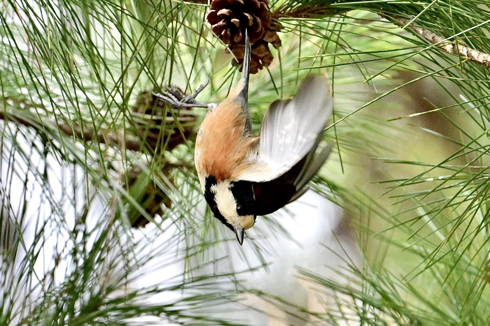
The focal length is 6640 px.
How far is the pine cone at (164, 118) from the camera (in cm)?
404.3
